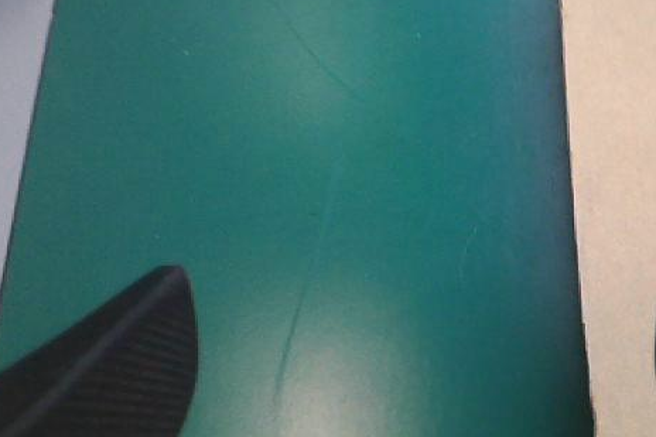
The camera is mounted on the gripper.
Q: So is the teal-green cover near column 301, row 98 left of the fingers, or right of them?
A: The teal-green cover? left.
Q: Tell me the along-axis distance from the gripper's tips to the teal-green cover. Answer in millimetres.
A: 244 mm from the fingertips.
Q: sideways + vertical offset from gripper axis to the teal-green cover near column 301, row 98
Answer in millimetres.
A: It's 64 mm left and 39 mm down in the gripper's frame.
